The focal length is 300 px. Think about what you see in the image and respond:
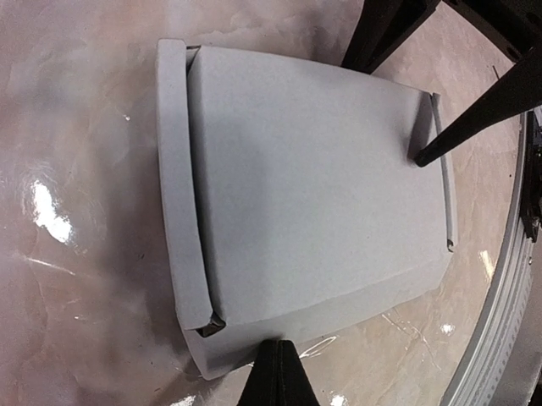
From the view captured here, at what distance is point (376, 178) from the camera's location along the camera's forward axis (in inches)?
4.08

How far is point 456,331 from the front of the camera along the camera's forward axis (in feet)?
0.597

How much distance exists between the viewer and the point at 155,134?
9.4 centimetres

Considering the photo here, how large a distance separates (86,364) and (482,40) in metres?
0.427

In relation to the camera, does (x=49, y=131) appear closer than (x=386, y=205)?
Yes

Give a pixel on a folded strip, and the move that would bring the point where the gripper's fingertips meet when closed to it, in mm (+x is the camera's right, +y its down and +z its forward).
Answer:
(179, 187), offset (-24, -55, -22)

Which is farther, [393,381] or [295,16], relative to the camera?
[393,381]

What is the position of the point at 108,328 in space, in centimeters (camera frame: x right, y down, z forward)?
(-5.4, 4.2, 8.4)

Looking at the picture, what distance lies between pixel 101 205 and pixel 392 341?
0.511 ft

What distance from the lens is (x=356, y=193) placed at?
99mm

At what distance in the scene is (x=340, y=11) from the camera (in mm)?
138

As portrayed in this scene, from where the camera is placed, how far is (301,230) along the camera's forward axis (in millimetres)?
88

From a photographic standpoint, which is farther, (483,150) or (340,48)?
(483,150)

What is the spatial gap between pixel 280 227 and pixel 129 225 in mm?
49

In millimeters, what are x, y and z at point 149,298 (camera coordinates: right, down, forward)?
(-41, 32, 91)

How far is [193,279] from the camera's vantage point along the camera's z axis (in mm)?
71

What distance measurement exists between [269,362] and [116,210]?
0.066 metres

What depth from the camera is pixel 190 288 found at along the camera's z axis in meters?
0.071
